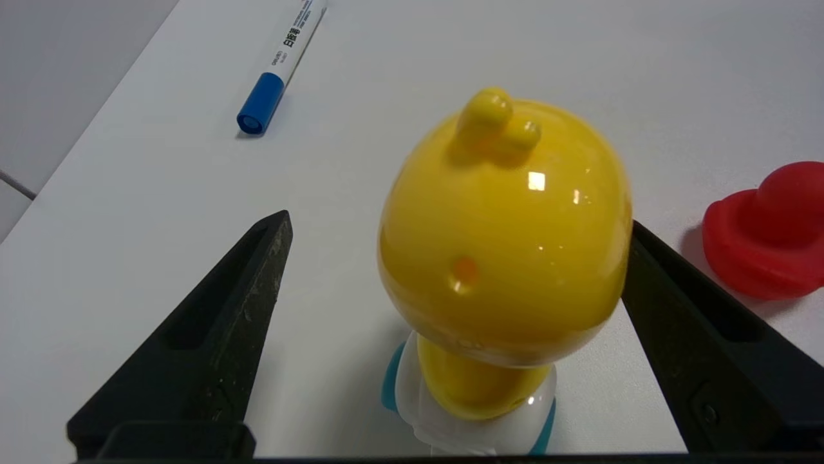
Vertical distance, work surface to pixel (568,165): 10.9 cm.
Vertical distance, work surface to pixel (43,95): 3.1 cm.
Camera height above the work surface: 16.4 cm.
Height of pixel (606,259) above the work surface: 9.7 cm.
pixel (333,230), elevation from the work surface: 0.0 cm.
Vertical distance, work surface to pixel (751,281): 1.6 cm.
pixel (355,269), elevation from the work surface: 0.0 cm.
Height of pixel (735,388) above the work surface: 8.6 cm.
